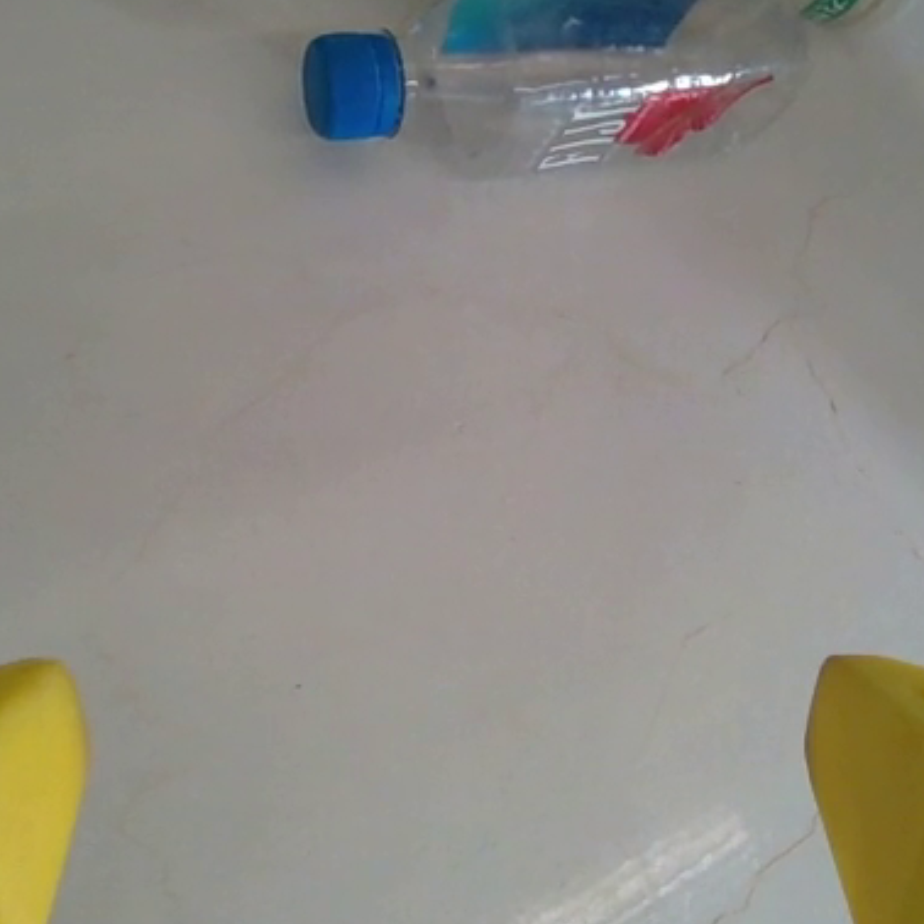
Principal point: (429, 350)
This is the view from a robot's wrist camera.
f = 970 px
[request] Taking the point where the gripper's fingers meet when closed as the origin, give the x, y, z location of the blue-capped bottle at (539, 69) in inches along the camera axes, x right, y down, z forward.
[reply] (1.2, -4.5, 7.2)
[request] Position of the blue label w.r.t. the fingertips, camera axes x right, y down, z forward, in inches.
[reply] (0.9, -5.2, 7.2)
